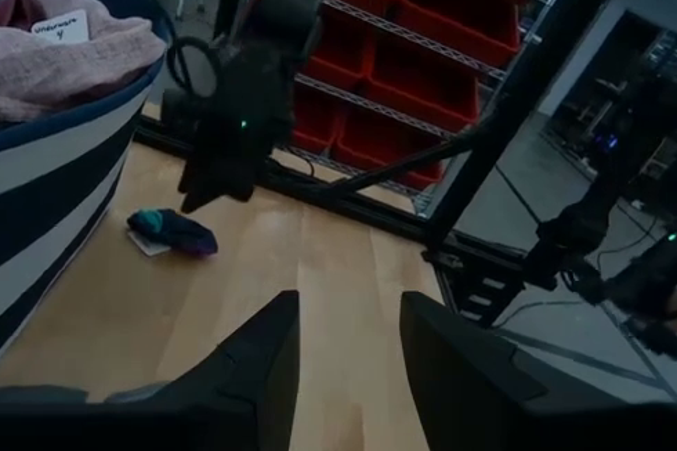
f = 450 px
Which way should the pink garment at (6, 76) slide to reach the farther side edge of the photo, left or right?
right
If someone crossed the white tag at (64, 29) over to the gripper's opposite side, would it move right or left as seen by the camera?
right
